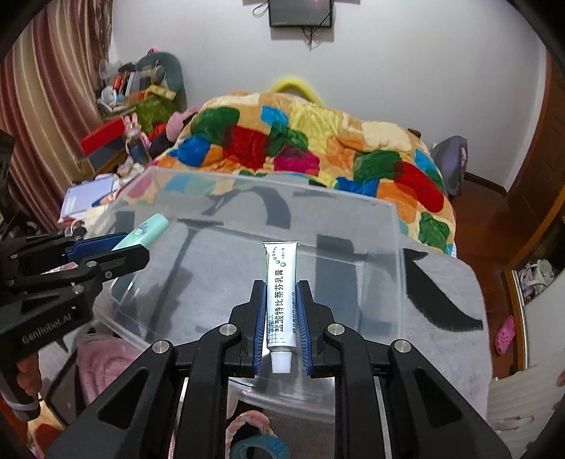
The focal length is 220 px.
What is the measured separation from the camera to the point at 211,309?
7.16 inches

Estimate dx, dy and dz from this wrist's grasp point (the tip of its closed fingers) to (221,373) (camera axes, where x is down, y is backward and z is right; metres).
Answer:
(0.007, 0.073, -0.018)

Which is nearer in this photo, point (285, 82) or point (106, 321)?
point (106, 321)

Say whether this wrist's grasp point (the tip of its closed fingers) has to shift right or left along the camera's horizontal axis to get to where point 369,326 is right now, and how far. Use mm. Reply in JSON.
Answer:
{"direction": "right", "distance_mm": 71}

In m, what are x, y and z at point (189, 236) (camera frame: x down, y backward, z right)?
(0.003, -0.239, -0.102)

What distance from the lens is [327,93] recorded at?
1286 mm

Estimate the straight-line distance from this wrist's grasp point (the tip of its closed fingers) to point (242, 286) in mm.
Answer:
77

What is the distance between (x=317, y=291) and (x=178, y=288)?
0.13 meters

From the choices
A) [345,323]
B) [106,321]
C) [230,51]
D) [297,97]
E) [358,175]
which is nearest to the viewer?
[106,321]

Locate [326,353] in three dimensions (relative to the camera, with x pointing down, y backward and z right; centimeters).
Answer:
(4.2, -6.8, 1.7)

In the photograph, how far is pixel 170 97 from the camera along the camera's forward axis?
4.063ft

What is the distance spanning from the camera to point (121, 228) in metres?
0.18

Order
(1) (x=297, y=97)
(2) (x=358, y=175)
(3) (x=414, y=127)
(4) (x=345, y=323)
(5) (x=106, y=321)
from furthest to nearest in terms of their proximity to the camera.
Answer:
(3) (x=414, y=127)
(1) (x=297, y=97)
(2) (x=358, y=175)
(4) (x=345, y=323)
(5) (x=106, y=321)

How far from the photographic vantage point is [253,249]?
226 mm

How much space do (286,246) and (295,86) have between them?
154.7 centimetres

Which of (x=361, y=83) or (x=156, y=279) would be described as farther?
(x=361, y=83)

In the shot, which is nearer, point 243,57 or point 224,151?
point 224,151

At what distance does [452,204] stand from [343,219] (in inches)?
61.68

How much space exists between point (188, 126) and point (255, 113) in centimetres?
22.7

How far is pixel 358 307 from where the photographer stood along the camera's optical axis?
0.591 feet

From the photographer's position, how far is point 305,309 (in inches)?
3.59

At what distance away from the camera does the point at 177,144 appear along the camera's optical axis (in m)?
0.63

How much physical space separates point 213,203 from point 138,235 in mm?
94

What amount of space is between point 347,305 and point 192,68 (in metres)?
1.86

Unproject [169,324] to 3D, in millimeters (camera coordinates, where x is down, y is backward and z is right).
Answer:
(83, -170, -98)

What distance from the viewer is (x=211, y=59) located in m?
1.18

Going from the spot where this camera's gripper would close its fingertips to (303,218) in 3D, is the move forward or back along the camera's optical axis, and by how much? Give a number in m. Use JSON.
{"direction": "forward", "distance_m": 0.072}
